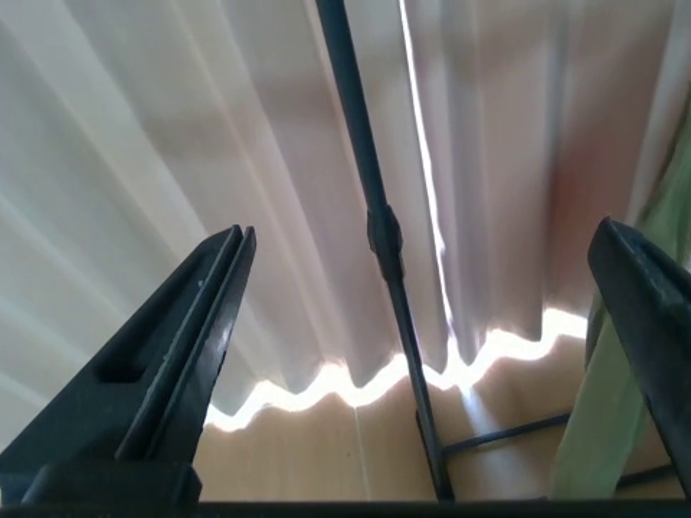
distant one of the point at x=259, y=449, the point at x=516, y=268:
the point at x=259, y=449
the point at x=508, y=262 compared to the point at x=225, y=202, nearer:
the point at x=225, y=202
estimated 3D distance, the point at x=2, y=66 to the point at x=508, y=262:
36.2 inches
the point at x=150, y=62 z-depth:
24.4 inches
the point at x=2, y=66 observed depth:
23.5 inches
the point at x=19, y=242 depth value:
31.0 inches
